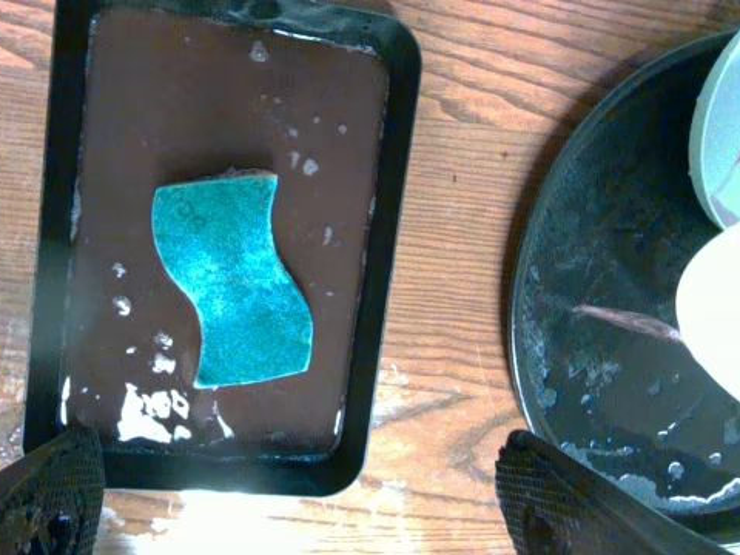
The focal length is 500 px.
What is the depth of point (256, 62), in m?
0.29
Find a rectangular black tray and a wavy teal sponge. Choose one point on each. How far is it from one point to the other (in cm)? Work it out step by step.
Rectangular black tray: pixel (51, 232), depth ≈ 26.3 cm
Wavy teal sponge: pixel (233, 278), depth ≈ 28.7 cm
Gap across the image ≈ 9.6 cm
Depth gap = 28.7 - 26.3 = 2.4 cm
Straight-line distance = √(gap across the image² + depth gap²) = √(9.6² + 2.4²) = 9.9 cm
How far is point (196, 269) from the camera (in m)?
0.28
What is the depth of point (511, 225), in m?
0.33
